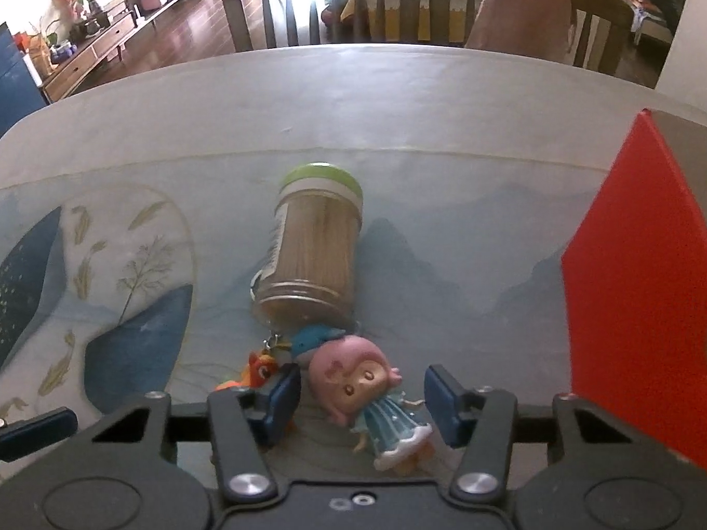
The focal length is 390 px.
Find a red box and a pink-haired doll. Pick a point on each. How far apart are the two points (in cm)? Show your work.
Red box: pixel (654, 323), depth: about 10.1 cm
Pink-haired doll: pixel (373, 391), depth: about 14.2 cm
Offset across the image: about 9.7 cm
Depth offset = 14.2 - 10.1 = 4.1 cm
Total distance = sqrt(offset across the image^2 + depth offset^2) = sqrt(9.7^2 + 4.1^2) = 10.5 cm
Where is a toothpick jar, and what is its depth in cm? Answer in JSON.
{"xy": [316, 248], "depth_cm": 16.5}
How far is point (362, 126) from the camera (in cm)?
26.7
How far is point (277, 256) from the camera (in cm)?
16.7
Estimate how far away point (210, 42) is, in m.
2.21
